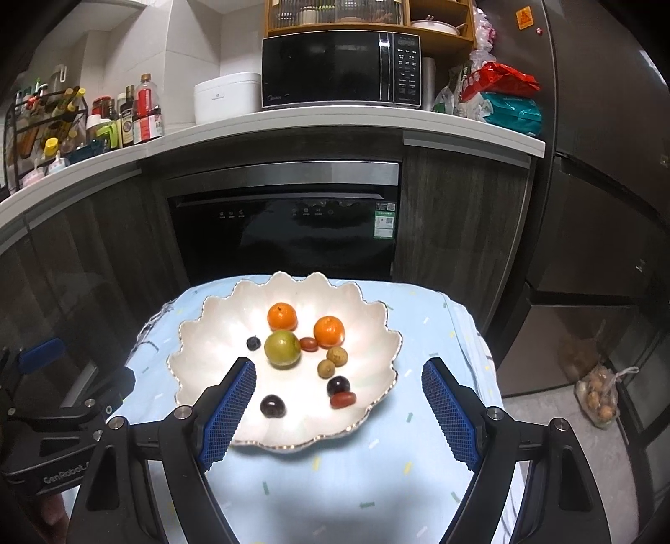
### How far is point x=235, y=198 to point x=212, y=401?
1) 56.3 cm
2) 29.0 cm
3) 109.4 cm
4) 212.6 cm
1

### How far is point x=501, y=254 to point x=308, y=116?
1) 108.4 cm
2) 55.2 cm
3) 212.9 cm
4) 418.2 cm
2

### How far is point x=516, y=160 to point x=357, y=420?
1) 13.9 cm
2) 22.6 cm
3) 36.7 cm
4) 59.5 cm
4

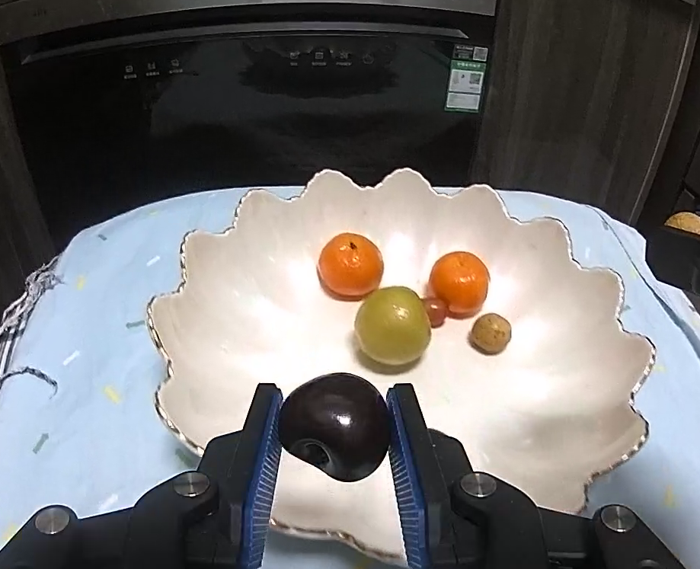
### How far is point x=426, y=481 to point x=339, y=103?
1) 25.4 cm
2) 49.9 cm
2

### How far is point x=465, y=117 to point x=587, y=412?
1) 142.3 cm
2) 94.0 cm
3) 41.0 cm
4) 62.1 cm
3

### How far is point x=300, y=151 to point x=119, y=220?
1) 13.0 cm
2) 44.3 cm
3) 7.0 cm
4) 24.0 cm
4

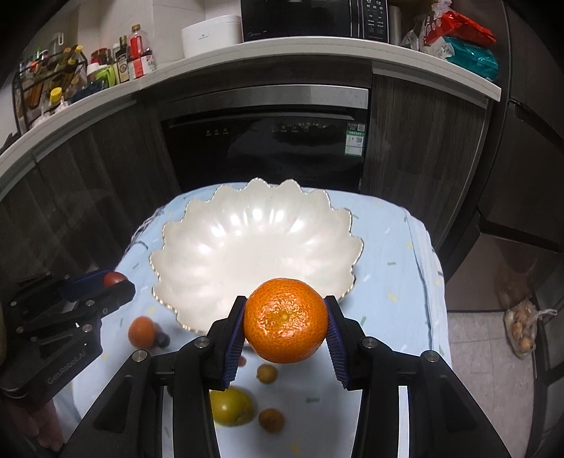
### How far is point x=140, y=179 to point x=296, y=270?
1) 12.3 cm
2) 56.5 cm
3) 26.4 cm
2

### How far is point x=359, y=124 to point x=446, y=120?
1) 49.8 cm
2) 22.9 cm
2

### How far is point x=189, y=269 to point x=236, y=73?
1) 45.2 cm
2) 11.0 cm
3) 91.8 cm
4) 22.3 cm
1

